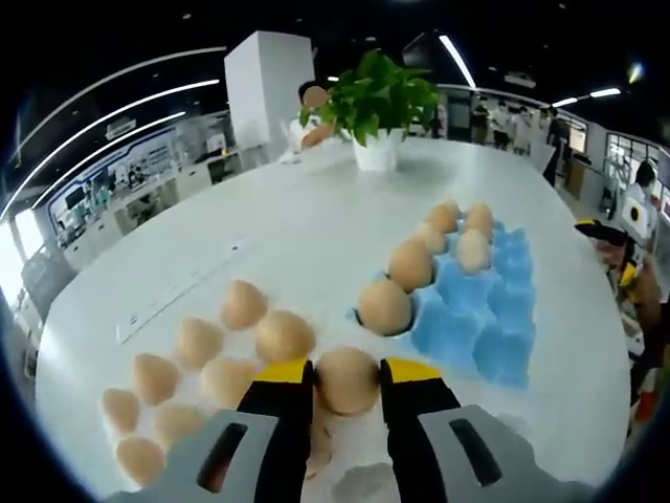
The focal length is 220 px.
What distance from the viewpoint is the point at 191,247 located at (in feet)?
1.142

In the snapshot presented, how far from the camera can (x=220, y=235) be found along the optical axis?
37.5cm

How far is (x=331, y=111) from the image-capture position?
491mm

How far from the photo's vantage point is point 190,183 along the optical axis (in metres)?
1.937

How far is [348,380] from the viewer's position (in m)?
0.096

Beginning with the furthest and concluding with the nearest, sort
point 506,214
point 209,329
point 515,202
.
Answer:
point 515,202, point 506,214, point 209,329

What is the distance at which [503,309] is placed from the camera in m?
0.144

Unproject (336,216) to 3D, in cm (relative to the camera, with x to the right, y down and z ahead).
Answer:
(-1.0, -6.9, 37.9)

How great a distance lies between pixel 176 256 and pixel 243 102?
11.198 feet

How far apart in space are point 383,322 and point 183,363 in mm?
154

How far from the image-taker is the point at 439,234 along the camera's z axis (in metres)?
0.211

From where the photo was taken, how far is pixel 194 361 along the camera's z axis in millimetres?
120

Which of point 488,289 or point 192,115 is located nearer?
point 488,289

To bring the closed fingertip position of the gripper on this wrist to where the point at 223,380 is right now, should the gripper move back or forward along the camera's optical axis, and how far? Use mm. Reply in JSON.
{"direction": "back", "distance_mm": 24}

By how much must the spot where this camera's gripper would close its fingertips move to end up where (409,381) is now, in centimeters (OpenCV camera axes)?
(3.2, 0.4, -4.3)

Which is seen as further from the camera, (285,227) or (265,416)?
(285,227)

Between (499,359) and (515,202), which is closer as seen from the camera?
(499,359)

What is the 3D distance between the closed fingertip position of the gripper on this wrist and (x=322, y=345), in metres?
0.021

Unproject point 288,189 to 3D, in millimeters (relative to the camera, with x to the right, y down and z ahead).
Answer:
(-139, -174, 545)

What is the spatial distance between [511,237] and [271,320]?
11.62 inches

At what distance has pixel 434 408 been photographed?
6.2 cm

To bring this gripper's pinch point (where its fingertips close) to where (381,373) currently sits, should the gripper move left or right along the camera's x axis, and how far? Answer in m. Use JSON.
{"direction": "right", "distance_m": 0.023}

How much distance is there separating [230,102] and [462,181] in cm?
383.7

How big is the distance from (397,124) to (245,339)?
0.576 meters

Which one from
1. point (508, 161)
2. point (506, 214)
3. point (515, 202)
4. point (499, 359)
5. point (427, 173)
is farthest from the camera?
point (508, 161)

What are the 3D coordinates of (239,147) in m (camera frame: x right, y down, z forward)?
(-1.529, -1.619, 2.759)

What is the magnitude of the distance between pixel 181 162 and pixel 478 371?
2960mm
